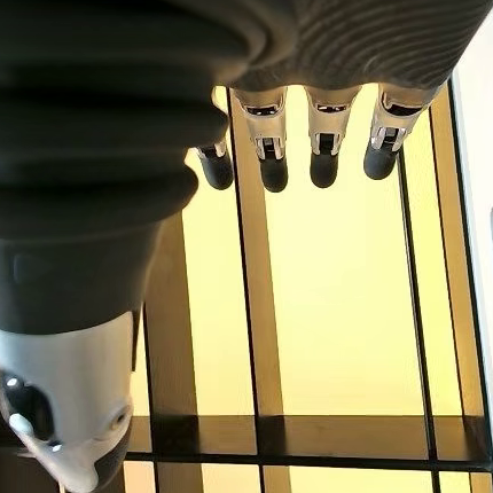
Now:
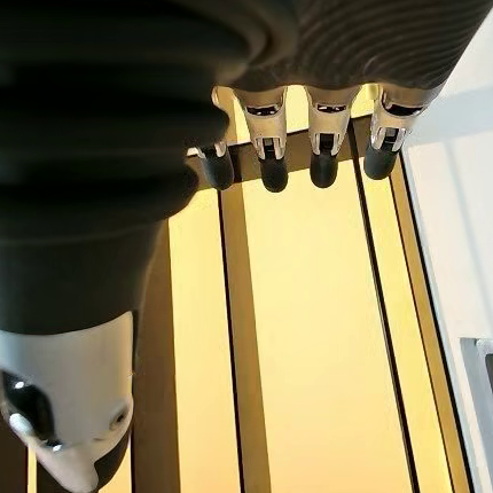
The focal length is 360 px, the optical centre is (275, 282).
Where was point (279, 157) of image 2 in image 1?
on the gripper
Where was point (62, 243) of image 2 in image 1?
on the gripper
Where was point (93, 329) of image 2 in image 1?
on the gripper
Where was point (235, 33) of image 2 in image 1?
on the gripper
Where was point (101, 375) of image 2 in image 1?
on the gripper
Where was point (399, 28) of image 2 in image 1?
on the gripper
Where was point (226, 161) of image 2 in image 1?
on the gripper
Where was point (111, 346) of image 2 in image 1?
on the gripper
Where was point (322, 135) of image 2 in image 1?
on the gripper
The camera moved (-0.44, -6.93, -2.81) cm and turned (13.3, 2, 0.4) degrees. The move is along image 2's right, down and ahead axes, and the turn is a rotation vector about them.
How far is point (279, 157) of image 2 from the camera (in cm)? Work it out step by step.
Same point in image 1: it moves with the camera, so can't triangulate
Estimated depth: about 16.4 cm
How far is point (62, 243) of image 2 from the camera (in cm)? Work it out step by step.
Same point in image 1: it moves with the camera, so can't triangulate
Estimated depth: about 5.5 cm
